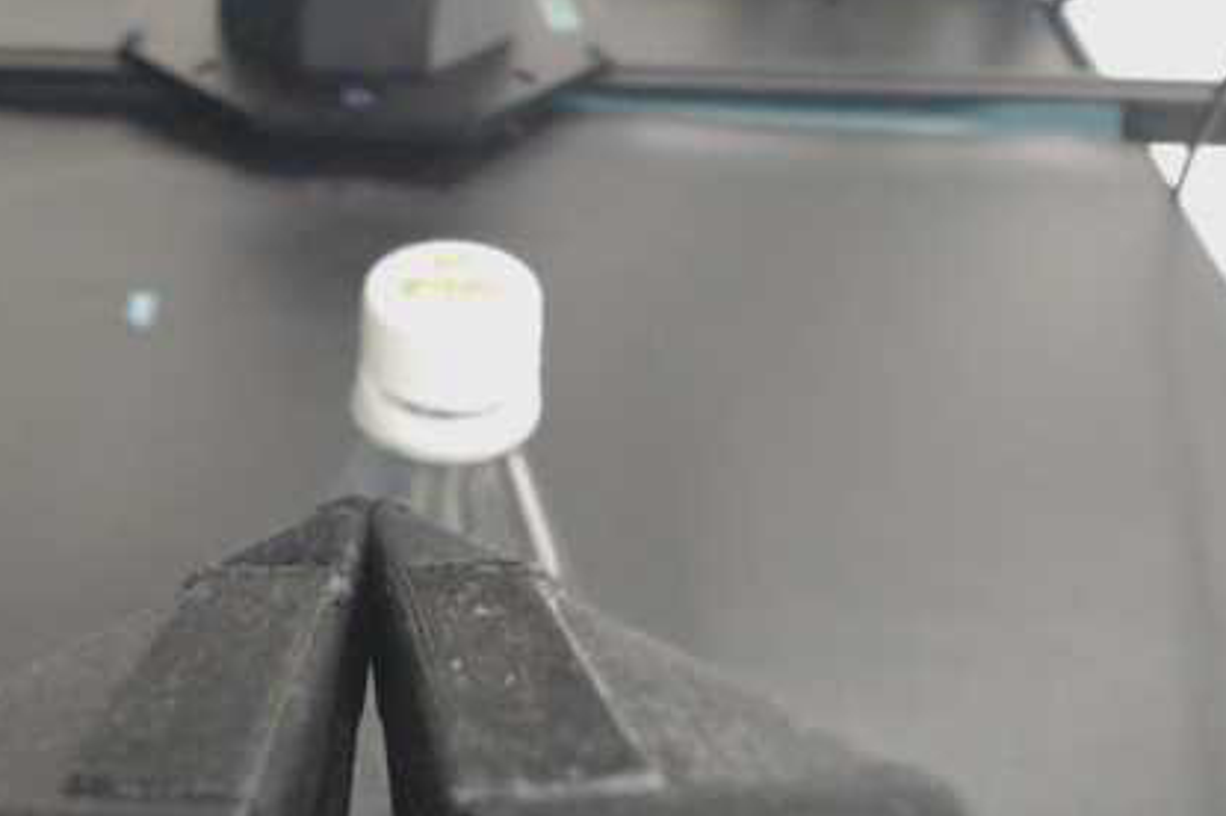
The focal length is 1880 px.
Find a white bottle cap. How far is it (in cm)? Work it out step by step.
Position in the image: (447, 394)
Opposite edges: (443, 463), (452, 244)
Span in the image = √((452 - 443)² + (463 - 244)²) = 219 px
Actual span ≈ 3.7 cm
Depth = focal length · actual span / span in the image = 1880 · 3.7 / 219 = 31.8 cm
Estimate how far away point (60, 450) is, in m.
0.566
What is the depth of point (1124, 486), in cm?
56.4
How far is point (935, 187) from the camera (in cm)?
72.2
